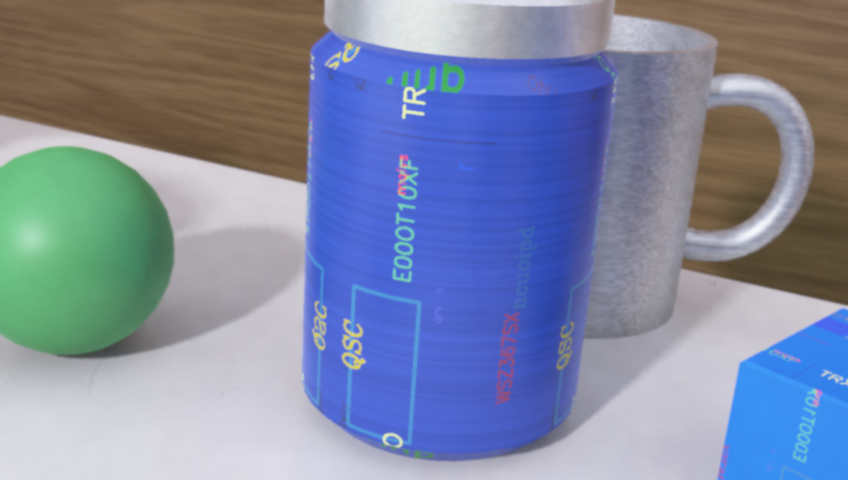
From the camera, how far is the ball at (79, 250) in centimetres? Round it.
Roughly 27 cm
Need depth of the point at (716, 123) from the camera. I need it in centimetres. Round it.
Roughly 70 cm
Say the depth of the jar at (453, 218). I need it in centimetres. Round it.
Roughly 23 cm
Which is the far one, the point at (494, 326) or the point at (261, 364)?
The point at (261, 364)
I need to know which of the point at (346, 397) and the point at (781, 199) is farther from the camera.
The point at (781, 199)
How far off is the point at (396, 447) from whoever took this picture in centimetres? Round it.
Roughly 26 cm
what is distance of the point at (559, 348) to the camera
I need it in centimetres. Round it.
Roughly 26 cm
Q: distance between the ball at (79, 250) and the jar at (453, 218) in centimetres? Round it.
Roughly 10 cm
